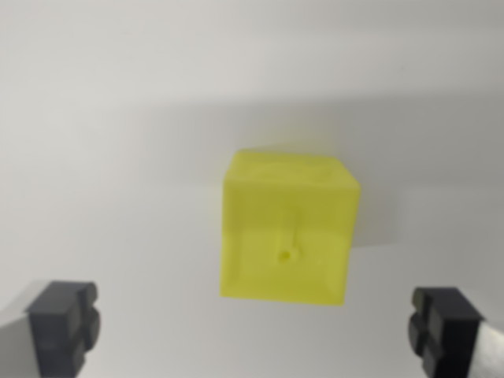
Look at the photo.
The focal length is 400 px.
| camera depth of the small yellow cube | 0.163 m |
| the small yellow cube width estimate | 0.054 m |
